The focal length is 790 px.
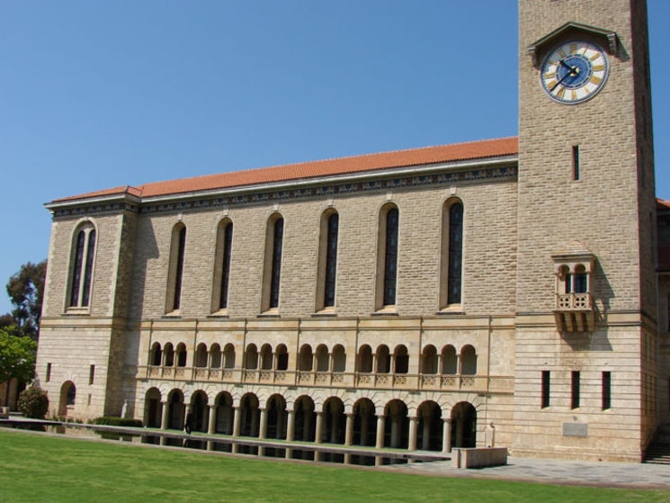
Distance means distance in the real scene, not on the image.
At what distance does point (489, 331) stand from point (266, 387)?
13296 millimetres

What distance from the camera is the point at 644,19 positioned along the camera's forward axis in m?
39.7

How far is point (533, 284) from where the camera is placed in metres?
35.6

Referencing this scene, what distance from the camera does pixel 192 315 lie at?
157 feet

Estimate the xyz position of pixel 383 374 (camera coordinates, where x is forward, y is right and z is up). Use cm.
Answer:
(4006, 247, -627)

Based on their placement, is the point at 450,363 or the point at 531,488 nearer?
the point at 531,488

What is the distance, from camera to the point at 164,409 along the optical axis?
1850 inches

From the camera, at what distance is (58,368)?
5146cm

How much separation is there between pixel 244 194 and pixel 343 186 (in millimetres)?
6967

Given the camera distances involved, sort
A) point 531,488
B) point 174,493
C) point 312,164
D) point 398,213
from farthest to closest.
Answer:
point 312,164 > point 398,213 > point 531,488 > point 174,493

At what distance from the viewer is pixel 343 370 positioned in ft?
139

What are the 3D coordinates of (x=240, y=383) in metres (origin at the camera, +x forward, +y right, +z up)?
(44.78, -5.35, -7.50)

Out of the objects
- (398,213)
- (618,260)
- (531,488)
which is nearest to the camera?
(531,488)

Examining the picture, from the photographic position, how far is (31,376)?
59730 mm

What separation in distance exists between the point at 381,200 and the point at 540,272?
10.2 meters

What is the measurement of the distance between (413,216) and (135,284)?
19.9m

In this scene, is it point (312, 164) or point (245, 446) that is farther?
point (312, 164)

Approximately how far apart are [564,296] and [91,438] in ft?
69.3

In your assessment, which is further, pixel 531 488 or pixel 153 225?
pixel 153 225

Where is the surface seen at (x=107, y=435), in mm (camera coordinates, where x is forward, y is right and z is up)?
(38595, -11087, -8943)

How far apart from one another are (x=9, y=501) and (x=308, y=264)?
2975 centimetres

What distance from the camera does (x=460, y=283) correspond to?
130 feet

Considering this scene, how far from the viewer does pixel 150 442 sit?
118ft
